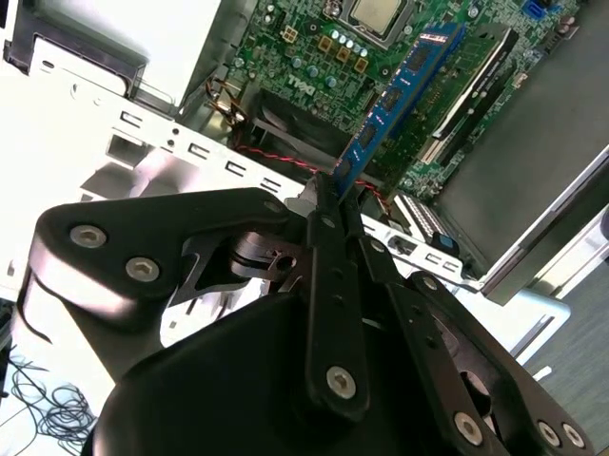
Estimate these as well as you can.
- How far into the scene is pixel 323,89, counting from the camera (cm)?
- approx. 34.3 centimeters
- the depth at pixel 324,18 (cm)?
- approx. 31.3 centimeters
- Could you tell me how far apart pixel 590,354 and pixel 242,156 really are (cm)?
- approx. 236.5 centimeters
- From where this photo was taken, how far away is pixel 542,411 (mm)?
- approx. 86 millimeters
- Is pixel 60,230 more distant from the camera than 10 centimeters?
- nope
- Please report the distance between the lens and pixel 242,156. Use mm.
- approx. 211 millimeters
